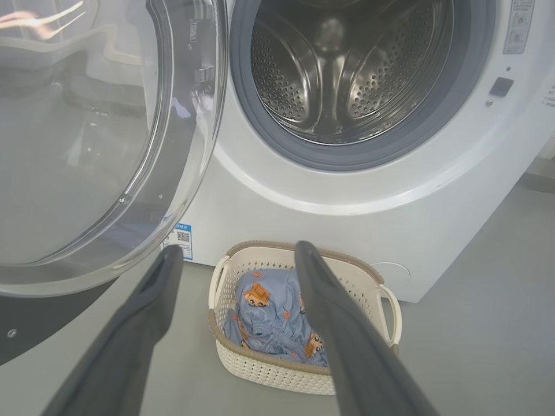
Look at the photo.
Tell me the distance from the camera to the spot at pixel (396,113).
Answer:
455 mm or so.
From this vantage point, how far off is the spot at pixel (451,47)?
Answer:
Roughly 373 mm from the viewpoint.
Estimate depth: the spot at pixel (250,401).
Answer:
453 mm.
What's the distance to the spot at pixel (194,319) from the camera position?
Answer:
The depth is 535 mm.
